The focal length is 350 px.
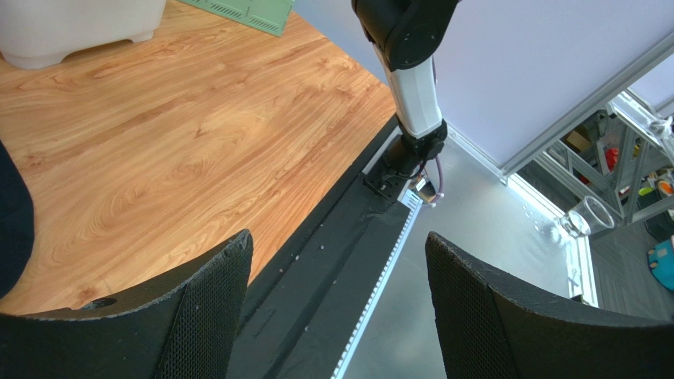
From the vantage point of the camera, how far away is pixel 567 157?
2.91 m

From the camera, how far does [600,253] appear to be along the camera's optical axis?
8.882 feet

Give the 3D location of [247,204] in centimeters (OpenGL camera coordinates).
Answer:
(-12.6, -2.1, -49.1)

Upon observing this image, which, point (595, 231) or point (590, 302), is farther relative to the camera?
point (595, 231)

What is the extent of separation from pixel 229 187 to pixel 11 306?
0.25m

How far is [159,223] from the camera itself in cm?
41.6

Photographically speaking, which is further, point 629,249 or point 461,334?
point 629,249

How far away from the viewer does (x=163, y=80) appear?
551mm

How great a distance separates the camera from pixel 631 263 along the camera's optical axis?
113.19 inches

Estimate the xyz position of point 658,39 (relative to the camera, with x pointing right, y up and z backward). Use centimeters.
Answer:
(60.3, 28.1, -64.6)

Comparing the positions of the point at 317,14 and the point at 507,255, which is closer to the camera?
the point at 507,255

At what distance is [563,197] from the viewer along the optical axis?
2.79 metres

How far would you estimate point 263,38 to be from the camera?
755 mm

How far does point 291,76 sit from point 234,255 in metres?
0.65

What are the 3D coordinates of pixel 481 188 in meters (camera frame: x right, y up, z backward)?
(0.338, 0.002, -0.809)

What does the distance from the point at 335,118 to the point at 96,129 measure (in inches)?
15.94

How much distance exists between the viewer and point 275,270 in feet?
1.48

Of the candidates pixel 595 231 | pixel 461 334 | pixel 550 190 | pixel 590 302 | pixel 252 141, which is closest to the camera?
pixel 461 334

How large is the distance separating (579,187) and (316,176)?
2.86 m

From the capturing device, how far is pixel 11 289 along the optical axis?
318 mm

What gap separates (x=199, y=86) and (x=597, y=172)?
344.3cm

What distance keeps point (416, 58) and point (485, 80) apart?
1.739ft

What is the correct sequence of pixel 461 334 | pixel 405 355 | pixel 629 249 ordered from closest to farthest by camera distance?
pixel 461 334, pixel 405 355, pixel 629 249
